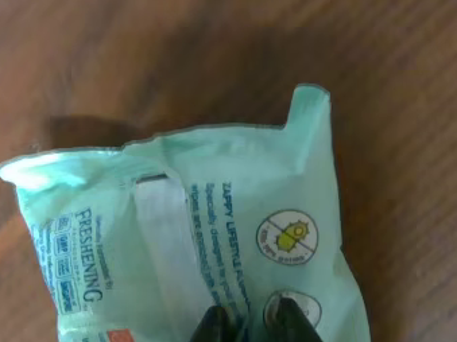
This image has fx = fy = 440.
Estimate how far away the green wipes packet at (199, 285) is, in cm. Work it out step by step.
Real span ≈ 6.8 cm
Opposite edges: (58, 315), (342, 255)
Span in the image = √((342 - 58)² + (315 - 255)²) = 290 px
Distance = focal length × real span / span in the image = 440 × 6.8 / 290 = 10.3 cm
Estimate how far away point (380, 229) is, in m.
0.108
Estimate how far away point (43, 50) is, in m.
0.128
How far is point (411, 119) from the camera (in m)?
0.106
